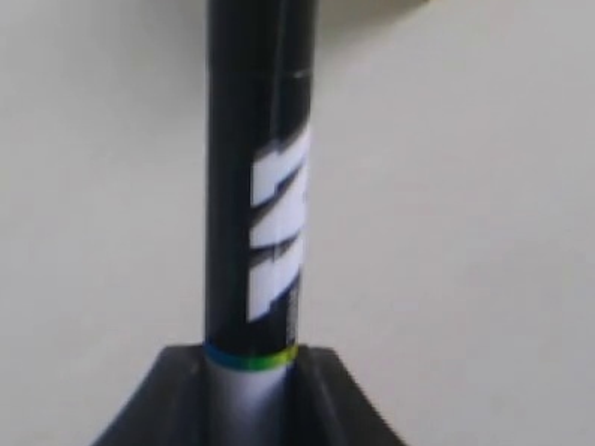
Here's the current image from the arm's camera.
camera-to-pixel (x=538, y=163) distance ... 23.0 centimetres.
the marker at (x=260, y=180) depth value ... 9.0 centimetres.
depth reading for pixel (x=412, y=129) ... 23.4 centimetres.
